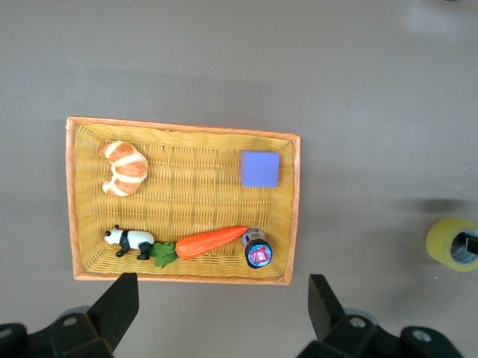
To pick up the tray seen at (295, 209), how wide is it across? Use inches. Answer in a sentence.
The width across the tray seen at (295, 209) works out to 11in.
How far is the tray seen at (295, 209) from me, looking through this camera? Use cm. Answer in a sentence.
Looking through the camera, the tray seen at (295, 209) is about 53cm away.
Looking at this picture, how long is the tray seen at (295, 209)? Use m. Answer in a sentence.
The estimated length of the tray seen at (295, 209) is 0.40m.
